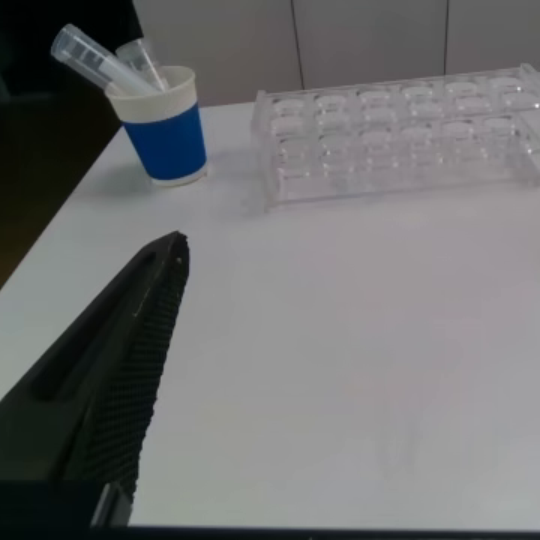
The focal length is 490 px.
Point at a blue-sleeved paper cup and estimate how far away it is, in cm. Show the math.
Pixel: (161, 114)
Edge pixels: (154, 95), (183, 183)
Size in pixels = √((183 − 154)² + (183 − 95)²) = 93 px
True size ≈ 8.6 cm
Distance from the camera = focal length × true size / size in pixels = 490 × 8.6 / 93 = 45.3 cm
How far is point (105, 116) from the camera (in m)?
2.695
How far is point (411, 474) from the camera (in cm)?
23.1
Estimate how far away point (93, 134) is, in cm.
252.6
